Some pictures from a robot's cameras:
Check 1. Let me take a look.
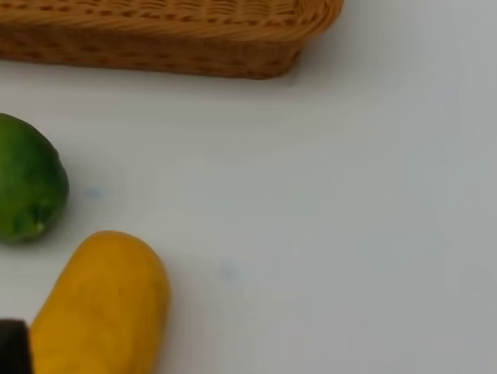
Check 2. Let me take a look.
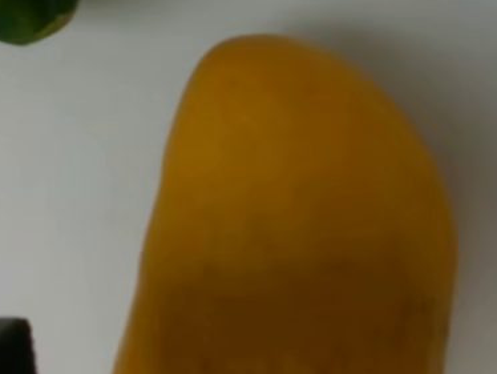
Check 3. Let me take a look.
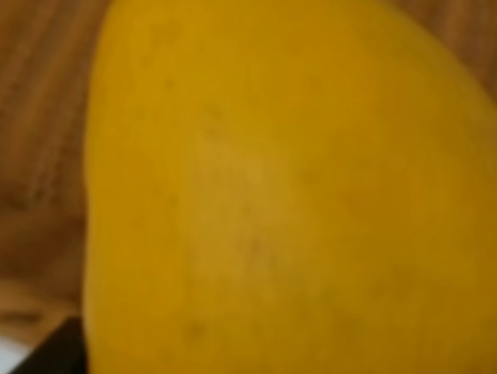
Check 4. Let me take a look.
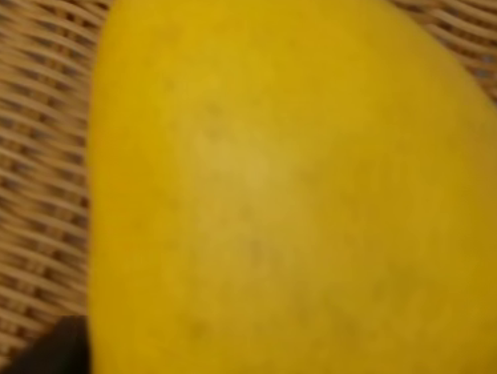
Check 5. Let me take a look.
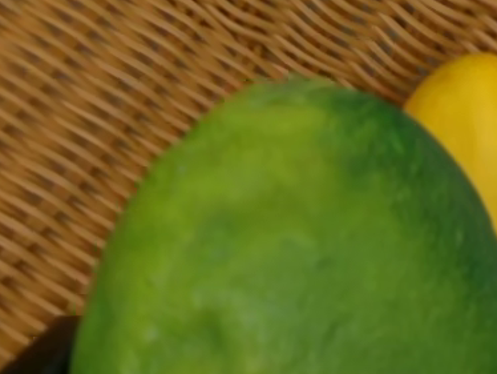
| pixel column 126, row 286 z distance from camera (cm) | 8.9 |
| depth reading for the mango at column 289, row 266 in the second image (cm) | 13.6 |
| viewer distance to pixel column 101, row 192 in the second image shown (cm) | 20.3 |
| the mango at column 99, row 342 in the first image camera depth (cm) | 36.7 |
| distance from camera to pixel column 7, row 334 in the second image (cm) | 11.9 |
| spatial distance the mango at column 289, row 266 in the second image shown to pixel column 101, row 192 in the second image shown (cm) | 8.1 |
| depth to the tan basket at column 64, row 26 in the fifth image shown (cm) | 23.6 |
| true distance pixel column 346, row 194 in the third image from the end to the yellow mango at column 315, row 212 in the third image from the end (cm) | 0.4 |
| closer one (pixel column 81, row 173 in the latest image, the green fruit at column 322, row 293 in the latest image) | green fruit at column 322, row 293 in the latest image |
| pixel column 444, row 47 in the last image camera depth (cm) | 22.4 |
